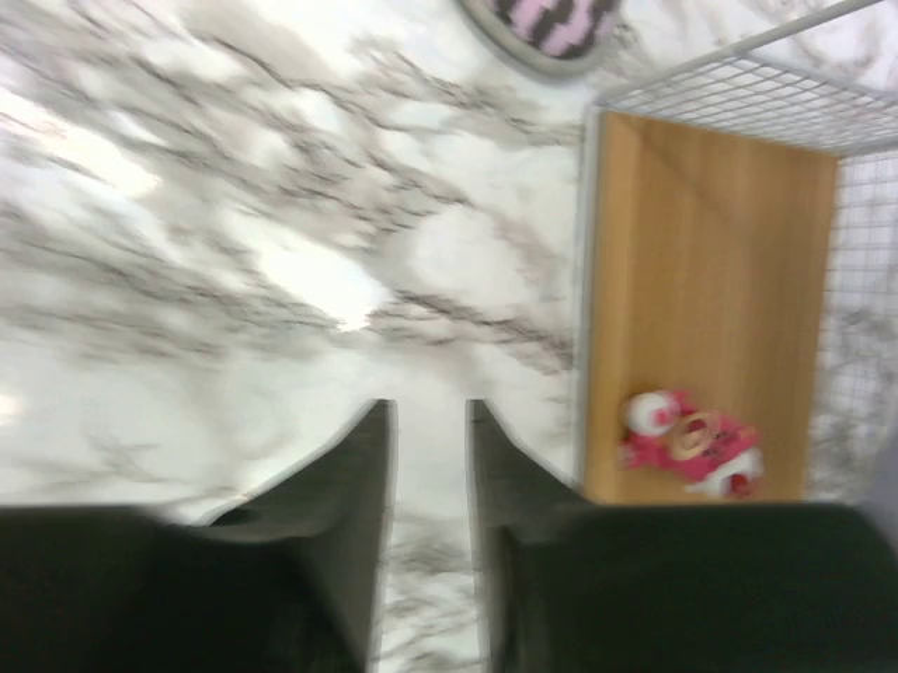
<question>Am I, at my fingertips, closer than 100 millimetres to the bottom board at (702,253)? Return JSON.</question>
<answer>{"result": false}</answer>
